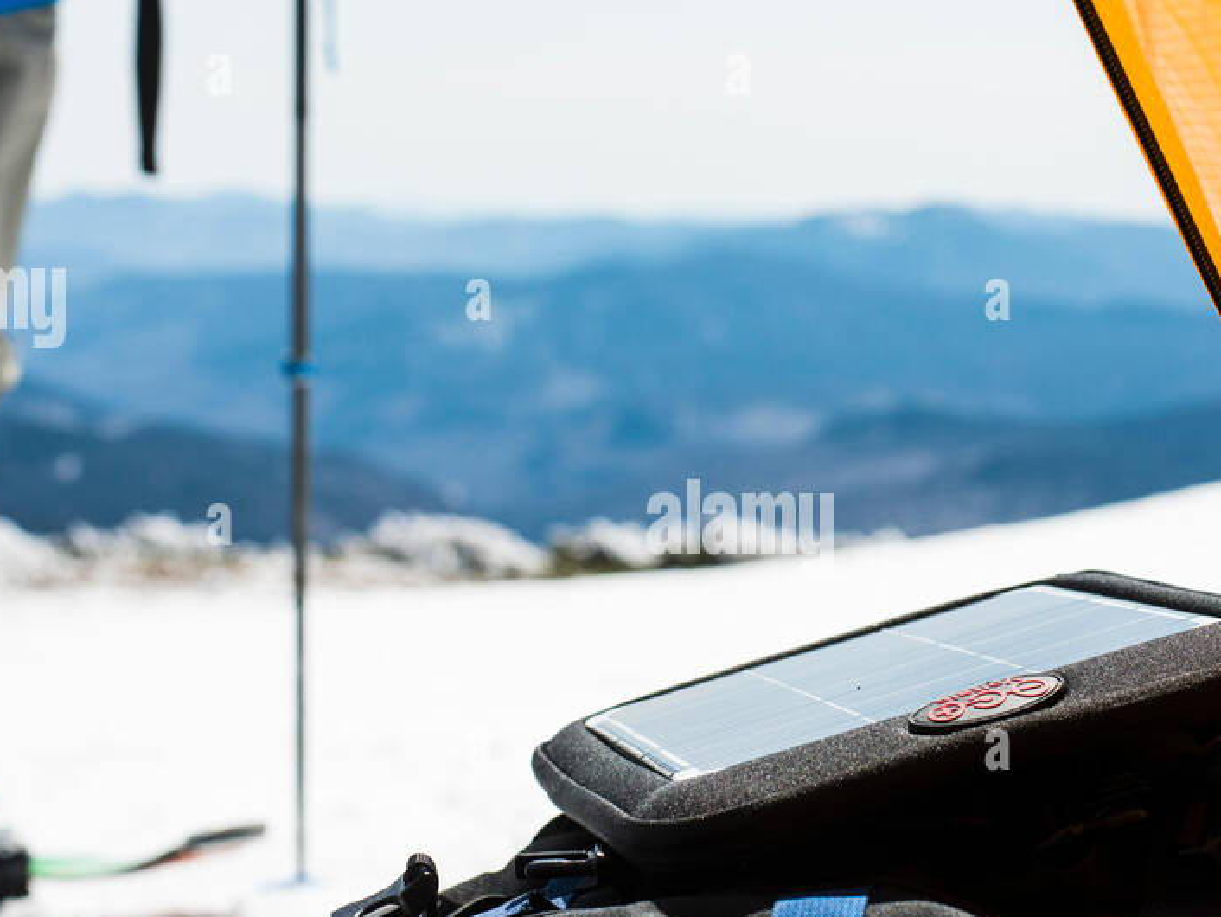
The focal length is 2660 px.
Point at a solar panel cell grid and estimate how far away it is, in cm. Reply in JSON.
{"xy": [874, 675], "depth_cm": 79.7}
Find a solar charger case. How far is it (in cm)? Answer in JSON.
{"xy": [917, 715], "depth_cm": 72.7}
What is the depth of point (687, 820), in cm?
70.7
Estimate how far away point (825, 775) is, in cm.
70.7
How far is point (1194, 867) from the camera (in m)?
0.706
